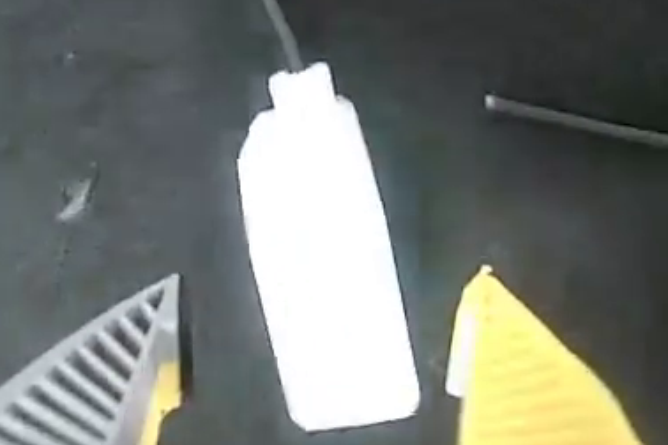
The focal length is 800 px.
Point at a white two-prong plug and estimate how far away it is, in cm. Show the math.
Pixel: (329, 269)
Edges: (283, 71), (356, 425)
Size in pixels = √((356 − 283)² + (425 − 71)²) = 361 px
Actual size ≈ 5.6 cm
Depth = focal length × actual size / size in pixels = 800 × 5.6 / 361 = 12.4 cm
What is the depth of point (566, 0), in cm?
13.0
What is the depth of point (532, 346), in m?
0.11
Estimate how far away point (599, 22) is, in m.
0.13
